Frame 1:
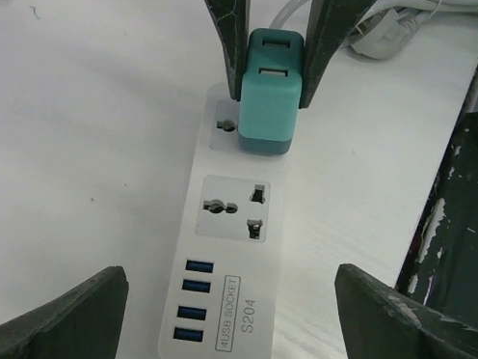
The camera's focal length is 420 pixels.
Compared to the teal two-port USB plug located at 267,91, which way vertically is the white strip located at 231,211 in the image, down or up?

Down

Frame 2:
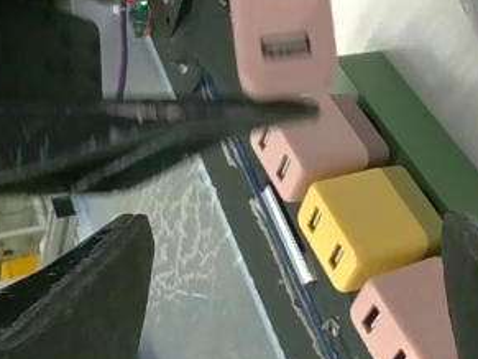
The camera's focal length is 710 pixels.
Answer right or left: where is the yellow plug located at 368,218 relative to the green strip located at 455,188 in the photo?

Left

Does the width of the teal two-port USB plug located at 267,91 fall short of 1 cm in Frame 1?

No

